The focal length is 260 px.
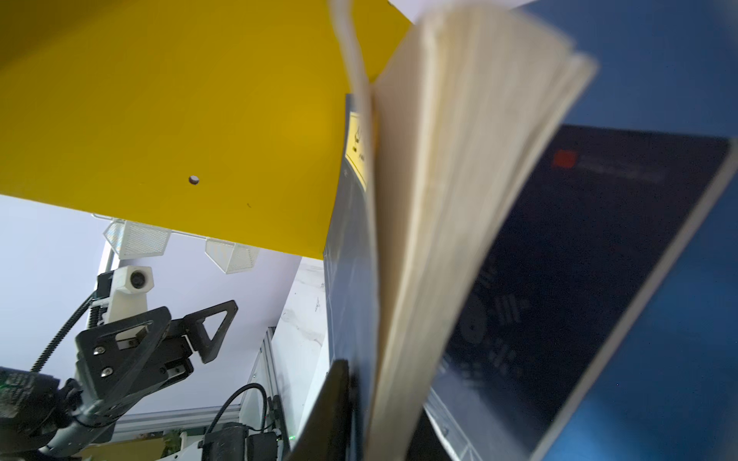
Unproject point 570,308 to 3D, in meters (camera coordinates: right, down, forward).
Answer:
(0.069, 0.027, 0.086)

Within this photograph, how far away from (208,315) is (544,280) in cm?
38.8

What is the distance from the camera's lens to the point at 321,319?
540mm

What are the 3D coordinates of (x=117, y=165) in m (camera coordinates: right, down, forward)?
(-0.148, -0.032, 0.154)

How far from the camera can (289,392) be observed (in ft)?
1.922

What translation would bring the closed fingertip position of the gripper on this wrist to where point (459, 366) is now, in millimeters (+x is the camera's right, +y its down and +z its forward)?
(43, 10, 22)

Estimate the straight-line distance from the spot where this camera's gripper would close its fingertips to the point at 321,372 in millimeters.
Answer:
460

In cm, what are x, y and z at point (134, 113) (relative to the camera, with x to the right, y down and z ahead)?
(-13.4, -6.0, 15.0)

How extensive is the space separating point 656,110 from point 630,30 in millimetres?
36

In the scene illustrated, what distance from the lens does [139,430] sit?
29.41 inches

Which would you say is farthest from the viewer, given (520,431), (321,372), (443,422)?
(321,372)

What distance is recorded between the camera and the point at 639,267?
7.5 centimetres

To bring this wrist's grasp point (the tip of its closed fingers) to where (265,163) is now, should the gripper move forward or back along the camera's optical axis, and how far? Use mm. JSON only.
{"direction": "forward", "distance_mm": 96}

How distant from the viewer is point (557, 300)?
9.0 cm

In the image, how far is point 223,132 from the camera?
17.2 centimetres

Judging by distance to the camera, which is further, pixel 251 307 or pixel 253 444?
pixel 251 307

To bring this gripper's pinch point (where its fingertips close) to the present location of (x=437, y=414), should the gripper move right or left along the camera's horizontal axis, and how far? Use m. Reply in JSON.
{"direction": "right", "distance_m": 0.035}

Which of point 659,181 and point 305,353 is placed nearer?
point 659,181

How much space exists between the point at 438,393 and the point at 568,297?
71 millimetres

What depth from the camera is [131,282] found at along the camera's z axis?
0.313 meters

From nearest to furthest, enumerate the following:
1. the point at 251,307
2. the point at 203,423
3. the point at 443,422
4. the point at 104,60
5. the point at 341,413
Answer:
the point at 341,413 → the point at 443,422 → the point at 104,60 → the point at 251,307 → the point at 203,423

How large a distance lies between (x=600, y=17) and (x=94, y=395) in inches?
16.35

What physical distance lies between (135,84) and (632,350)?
0.249 meters

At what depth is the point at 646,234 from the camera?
75 mm

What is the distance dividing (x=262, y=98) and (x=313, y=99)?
0.035 m

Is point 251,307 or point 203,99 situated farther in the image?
point 251,307

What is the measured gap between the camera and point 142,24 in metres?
0.139
